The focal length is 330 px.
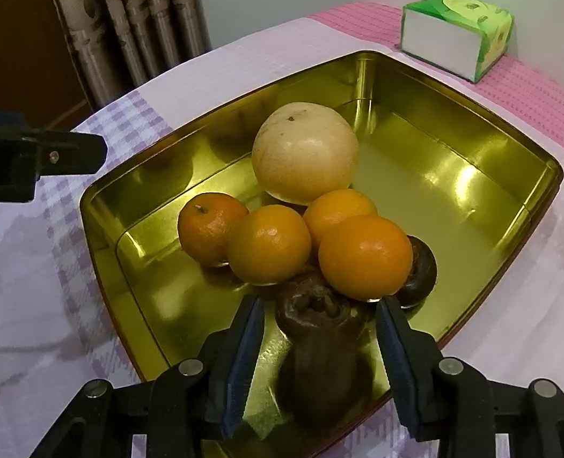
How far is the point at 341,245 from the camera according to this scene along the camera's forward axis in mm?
129

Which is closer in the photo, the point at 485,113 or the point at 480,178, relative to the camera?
the point at 485,113

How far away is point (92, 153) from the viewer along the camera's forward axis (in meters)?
0.127

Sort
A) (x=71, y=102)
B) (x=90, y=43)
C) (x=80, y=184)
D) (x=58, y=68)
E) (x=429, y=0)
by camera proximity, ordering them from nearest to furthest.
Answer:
(x=80, y=184)
(x=429, y=0)
(x=90, y=43)
(x=58, y=68)
(x=71, y=102)

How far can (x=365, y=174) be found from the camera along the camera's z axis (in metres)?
0.216

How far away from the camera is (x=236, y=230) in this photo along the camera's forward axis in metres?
0.151

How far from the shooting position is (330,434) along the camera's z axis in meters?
0.129

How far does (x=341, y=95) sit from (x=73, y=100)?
127.4 centimetres

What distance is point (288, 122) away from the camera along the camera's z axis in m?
0.178

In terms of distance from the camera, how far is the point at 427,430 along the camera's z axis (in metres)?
0.061

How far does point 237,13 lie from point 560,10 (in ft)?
2.530

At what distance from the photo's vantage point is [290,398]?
5.56 inches

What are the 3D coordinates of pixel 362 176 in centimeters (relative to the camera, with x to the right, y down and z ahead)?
(5.3, -3.5, 21.5)

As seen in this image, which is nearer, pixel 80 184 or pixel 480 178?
pixel 480 178

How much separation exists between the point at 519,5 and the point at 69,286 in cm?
54.0

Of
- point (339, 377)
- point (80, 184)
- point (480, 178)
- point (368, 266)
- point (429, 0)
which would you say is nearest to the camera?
point (368, 266)

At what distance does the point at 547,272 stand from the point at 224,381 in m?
0.198

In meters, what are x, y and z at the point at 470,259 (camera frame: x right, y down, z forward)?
(0.110, 0.019, 0.171)

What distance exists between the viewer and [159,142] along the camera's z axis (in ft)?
0.587

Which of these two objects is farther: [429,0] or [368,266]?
[429,0]

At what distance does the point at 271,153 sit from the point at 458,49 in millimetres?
245

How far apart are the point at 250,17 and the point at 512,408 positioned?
895 mm

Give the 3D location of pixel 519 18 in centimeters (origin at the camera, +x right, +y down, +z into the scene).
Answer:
(28.9, -26.6, 26.9)
